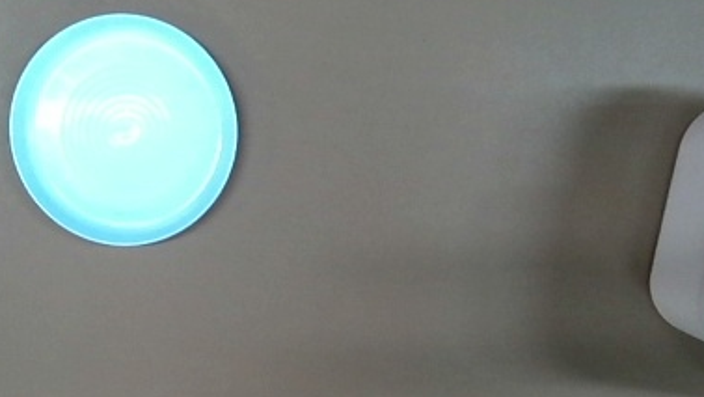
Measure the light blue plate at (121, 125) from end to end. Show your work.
Physical size ≈ 18.4 cm
Opposite edges: (123, 15), (123, 245)
Size in the image = 245 - 15 = 230 px
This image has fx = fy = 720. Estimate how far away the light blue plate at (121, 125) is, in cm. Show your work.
Depth = focal length * physical size / size in the image = 720 * 18.4 / 230 = 57.6 cm
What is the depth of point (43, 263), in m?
0.619
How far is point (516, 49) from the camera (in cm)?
59.5
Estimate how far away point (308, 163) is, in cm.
60.8
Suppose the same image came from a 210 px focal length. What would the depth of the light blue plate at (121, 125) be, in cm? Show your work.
Depth = focal length * physical size / size in the image = 210 * 18.4 / 230 = 16.8 cm
